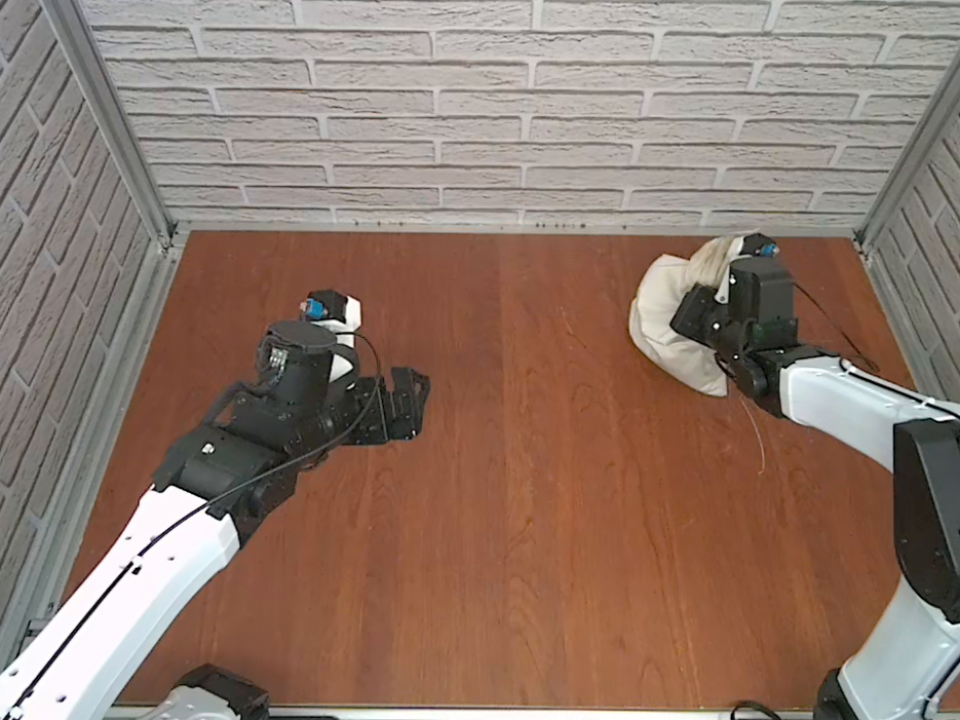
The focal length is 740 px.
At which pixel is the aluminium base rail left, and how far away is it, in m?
(85, 444), 1.037 m
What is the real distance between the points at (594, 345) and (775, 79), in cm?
45.4
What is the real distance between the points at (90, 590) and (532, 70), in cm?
82.6
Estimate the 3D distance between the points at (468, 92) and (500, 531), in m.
0.604
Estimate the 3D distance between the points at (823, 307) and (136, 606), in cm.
102.5
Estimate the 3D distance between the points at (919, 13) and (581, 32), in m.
0.442
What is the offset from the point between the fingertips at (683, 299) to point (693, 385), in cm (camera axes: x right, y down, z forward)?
2.3, 11.8, 3.2
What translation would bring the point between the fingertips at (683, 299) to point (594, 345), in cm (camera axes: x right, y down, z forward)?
-10.2, 6.7, 10.0
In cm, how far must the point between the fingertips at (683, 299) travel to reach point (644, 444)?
19.9
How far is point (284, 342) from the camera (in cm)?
57.8
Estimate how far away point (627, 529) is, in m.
0.910
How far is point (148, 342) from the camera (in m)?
1.092
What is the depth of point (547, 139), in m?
1.137
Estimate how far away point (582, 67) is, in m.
1.036
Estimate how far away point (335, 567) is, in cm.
88.2
